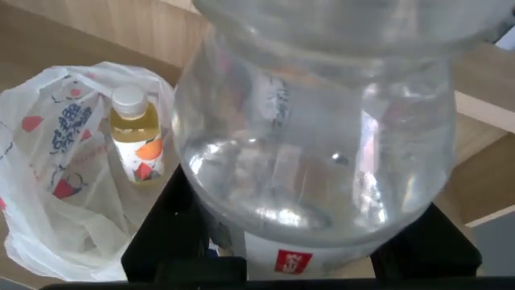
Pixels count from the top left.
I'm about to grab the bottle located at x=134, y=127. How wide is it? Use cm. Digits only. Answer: 5.7
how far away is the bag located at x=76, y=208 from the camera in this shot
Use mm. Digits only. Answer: 376
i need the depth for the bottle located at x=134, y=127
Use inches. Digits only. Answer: 13.1
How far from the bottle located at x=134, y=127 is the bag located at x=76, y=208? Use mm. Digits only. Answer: 161
